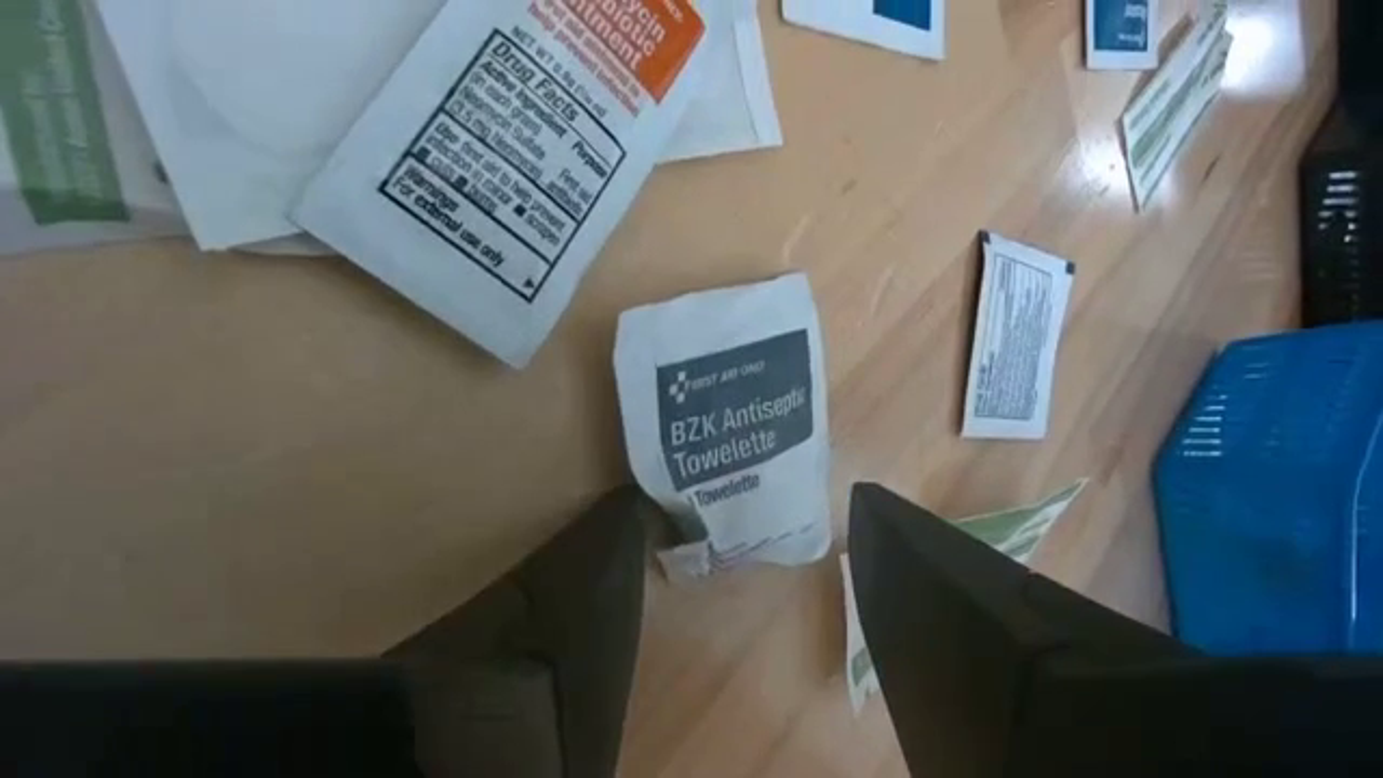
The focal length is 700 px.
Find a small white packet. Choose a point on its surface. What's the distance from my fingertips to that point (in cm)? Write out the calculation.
Where the fingertips would meet: pixel (753, 511), depth: about 10.9 cm
Small white packet: pixel (1016, 336), depth: about 18.0 cm
Ahead = object depth - fingertip depth = 18.0 - 10.9 = 7.1 cm
Right of the fingertips: about 7.5 cm
Down from the fingertips: about -3.3 cm
Straight-line distance = sqrt(ahead^2 + right^2 + down^2) = sqrt(7.1^2 + 7.5^2 + (-3.3)^2) = 10.8 cm
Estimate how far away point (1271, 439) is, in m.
0.236
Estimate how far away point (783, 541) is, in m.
0.127
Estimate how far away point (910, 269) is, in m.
0.150
